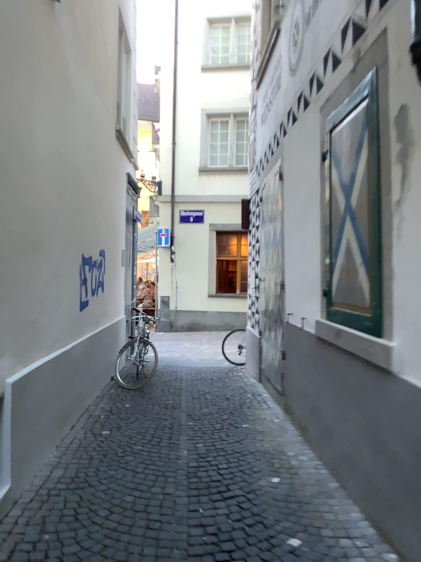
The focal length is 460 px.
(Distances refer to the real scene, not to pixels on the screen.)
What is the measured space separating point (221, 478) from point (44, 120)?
9.28 feet

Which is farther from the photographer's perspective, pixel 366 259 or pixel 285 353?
pixel 285 353

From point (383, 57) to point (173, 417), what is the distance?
11.9ft

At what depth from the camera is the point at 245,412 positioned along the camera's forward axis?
4867mm

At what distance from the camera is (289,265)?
4688mm

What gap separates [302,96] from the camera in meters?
4.05

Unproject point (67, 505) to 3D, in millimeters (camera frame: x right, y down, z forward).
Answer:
(-842, 1366, 2762)

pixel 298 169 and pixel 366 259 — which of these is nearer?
pixel 366 259

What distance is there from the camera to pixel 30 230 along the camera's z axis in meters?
3.08

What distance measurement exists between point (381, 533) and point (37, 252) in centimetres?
271

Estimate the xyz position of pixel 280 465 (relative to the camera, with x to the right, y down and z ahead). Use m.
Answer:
(0.53, 1.43, 3.48)

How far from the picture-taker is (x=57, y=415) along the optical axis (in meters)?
3.74

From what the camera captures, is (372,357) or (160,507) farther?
(160,507)

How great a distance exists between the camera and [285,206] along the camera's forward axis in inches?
190

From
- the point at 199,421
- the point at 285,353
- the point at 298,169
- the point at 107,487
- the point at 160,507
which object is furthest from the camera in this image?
the point at 285,353

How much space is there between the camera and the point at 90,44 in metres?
4.70

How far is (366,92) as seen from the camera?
8.81 feet

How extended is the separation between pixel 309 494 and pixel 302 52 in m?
3.52

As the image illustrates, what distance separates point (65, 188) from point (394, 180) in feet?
9.01

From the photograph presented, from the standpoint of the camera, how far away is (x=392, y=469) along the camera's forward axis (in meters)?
2.35

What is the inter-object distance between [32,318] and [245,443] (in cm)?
206

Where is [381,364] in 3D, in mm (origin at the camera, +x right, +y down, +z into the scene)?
(940, 489, 2539)

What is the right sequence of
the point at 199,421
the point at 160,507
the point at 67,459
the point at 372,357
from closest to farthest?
the point at 372,357
the point at 160,507
the point at 67,459
the point at 199,421
